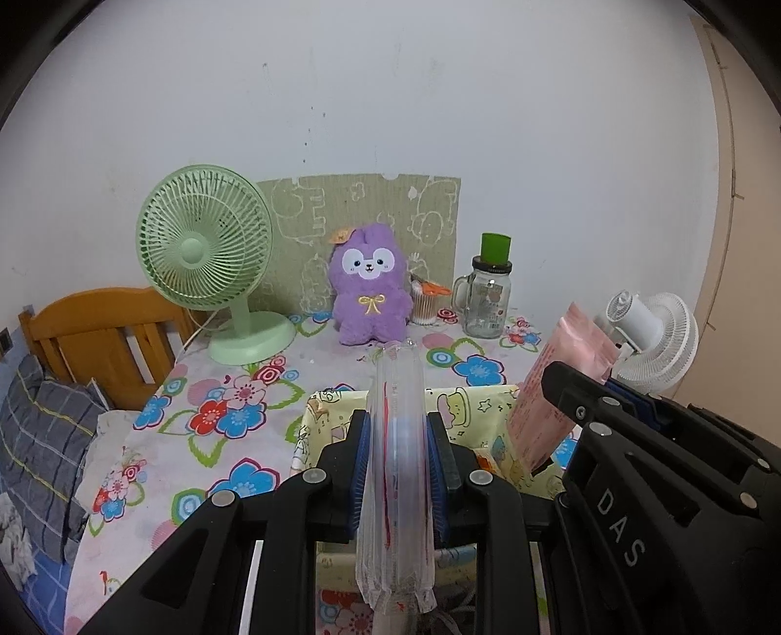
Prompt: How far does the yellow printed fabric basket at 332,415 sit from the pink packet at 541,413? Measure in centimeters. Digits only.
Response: 18.4

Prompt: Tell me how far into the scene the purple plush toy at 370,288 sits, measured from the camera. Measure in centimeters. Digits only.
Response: 48.9

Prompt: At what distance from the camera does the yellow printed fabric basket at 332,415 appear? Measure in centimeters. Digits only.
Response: 26.5

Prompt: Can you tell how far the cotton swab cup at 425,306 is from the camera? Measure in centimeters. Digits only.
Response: 56.0

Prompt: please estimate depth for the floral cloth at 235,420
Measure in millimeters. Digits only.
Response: 346

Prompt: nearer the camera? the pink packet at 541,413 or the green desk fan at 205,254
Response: pink packet

